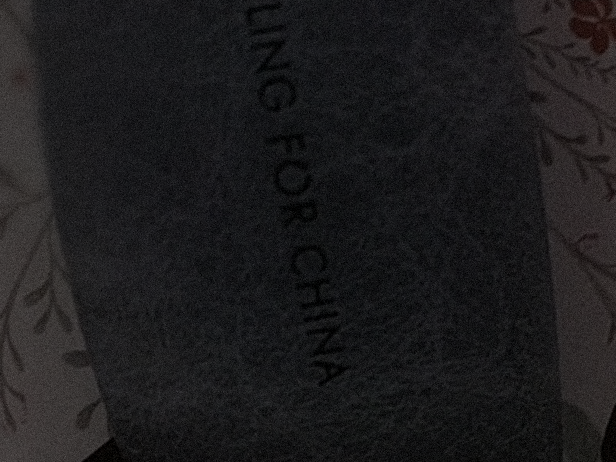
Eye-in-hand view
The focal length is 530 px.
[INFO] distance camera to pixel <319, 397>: 3 inches
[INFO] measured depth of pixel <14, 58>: 4 inches
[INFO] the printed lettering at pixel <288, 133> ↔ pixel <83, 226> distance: 1 inch
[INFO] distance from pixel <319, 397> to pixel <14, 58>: 3 inches
